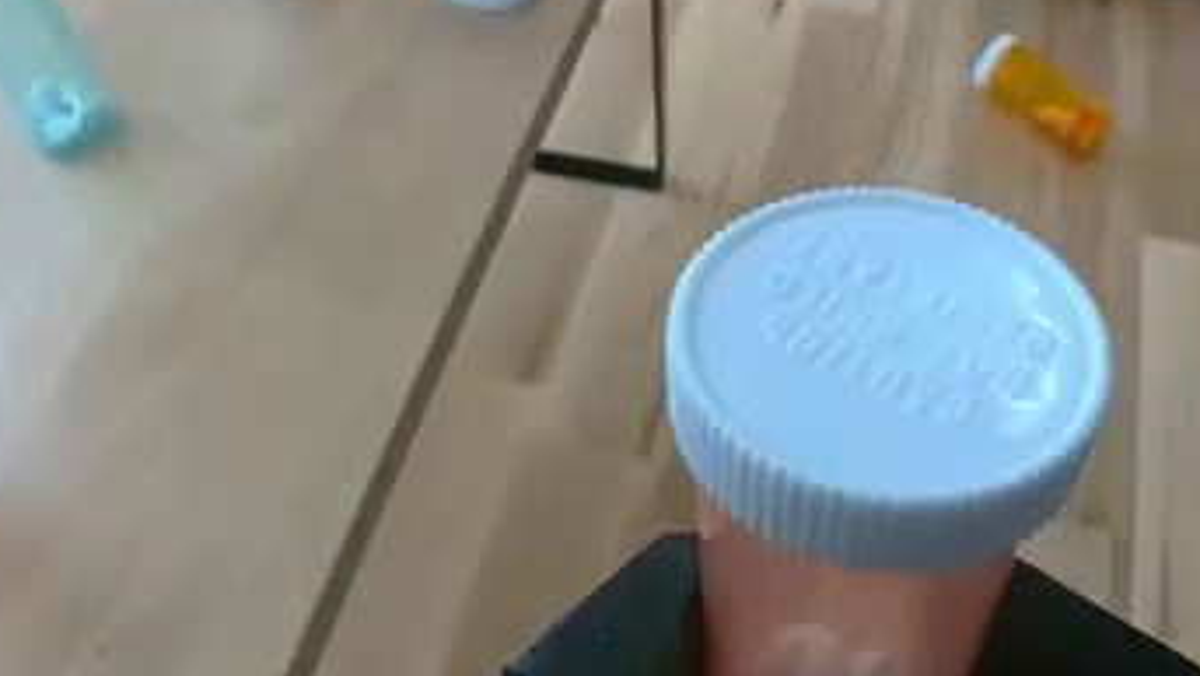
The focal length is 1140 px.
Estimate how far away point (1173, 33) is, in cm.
54.9
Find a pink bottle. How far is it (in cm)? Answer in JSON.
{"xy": [858, 544], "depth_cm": 6.9}
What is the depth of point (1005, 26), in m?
0.550
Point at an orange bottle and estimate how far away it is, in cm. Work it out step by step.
Pixel: (1044, 89)
Opposite edges: (984, 57), (1106, 139)
Apparent span = √((1106 - 984)² + (139 - 57)²) = 147 px
Physical span ≈ 6.5 cm
Depth = focal length × physical span / apparent span = 1140 × 6.5 / 147 = 50.4 cm
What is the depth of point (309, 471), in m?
0.249
